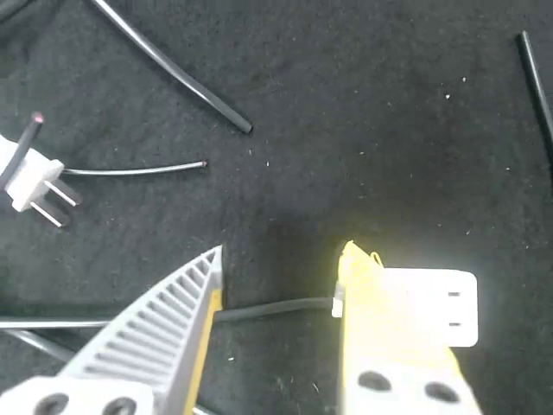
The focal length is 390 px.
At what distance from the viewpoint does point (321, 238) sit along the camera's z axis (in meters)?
0.176

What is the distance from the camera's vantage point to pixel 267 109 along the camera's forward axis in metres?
0.181

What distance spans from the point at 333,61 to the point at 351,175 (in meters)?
0.055

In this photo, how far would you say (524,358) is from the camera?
176 mm

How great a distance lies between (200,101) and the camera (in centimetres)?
17.9

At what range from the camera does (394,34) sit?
192 millimetres

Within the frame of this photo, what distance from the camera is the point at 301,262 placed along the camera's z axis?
0.173 metres

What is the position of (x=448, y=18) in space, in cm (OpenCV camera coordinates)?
(9.0, -9.1, 19.6)

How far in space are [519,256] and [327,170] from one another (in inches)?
3.86

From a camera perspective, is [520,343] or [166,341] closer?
[166,341]

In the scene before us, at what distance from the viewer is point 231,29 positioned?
185mm

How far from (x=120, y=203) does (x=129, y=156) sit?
0.068 feet

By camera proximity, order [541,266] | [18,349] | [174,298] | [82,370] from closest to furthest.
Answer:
1. [82,370]
2. [174,298]
3. [18,349]
4. [541,266]

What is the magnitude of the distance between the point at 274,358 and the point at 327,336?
25 millimetres

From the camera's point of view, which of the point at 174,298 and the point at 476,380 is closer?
the point at 174,298

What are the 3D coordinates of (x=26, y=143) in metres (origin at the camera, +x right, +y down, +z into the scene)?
(-0.085, -0.021, 0.140)

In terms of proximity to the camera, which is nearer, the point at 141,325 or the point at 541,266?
the point at 141,325

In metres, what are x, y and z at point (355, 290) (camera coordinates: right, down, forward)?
(0.024, 0.024, 0.107)

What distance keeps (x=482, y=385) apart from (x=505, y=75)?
14.6cm

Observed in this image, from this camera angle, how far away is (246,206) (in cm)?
17.4

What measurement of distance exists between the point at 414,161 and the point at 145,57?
133 millimetres

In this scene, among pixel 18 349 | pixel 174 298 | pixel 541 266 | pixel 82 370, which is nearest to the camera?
pixel 82 370

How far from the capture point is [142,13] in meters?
0.183
